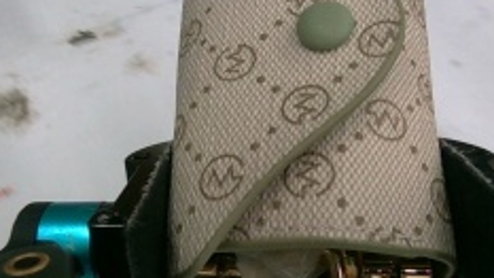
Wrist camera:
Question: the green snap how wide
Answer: Around 0.010 m, I'd say.

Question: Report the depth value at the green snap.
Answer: It's about 0.086 m away.

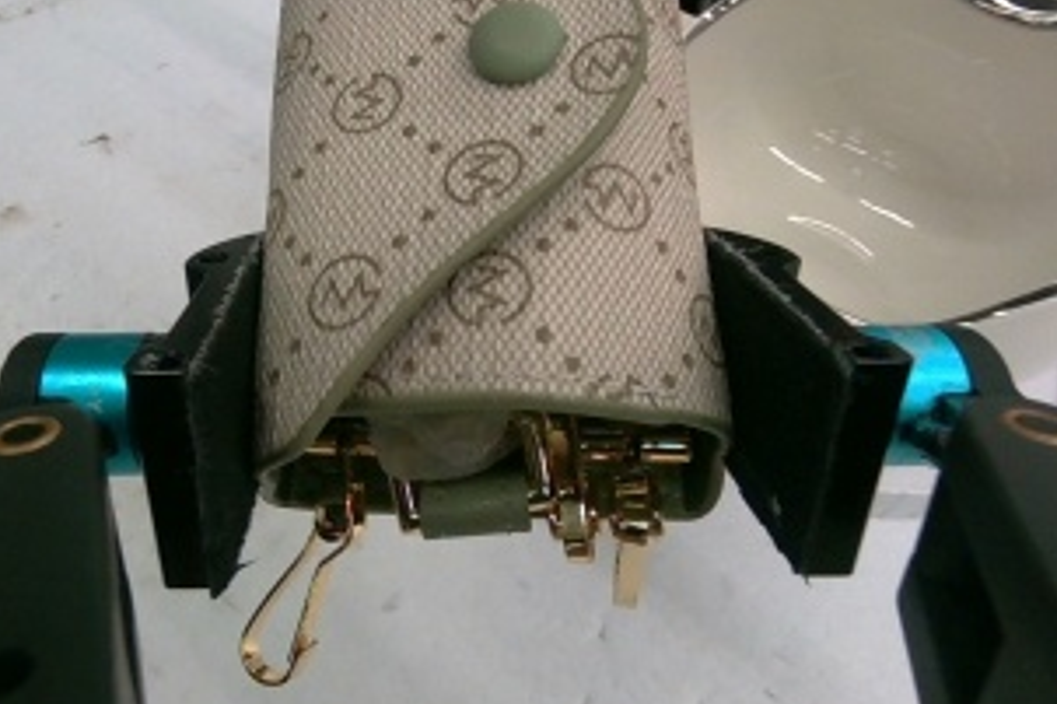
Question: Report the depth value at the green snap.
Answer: It's about 0.087 m away.

